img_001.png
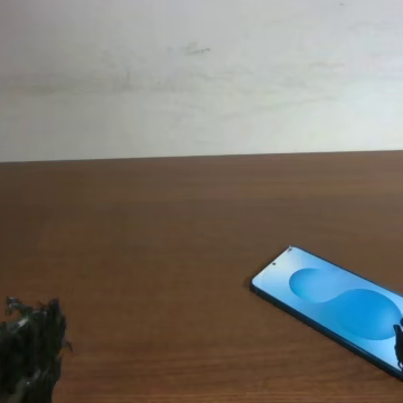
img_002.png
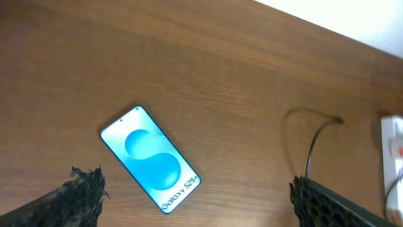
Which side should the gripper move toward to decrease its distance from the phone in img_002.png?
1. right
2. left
2
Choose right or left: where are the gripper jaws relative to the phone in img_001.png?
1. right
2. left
2
